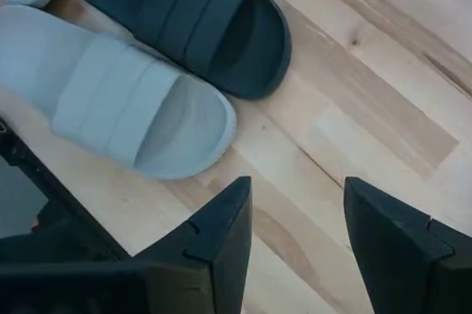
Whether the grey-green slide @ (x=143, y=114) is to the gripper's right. no
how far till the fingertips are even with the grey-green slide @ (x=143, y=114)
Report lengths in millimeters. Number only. 155
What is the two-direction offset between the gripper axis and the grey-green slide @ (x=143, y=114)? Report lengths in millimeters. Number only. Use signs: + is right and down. (-114, 22)
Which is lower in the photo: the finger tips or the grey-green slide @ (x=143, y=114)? the finger tips
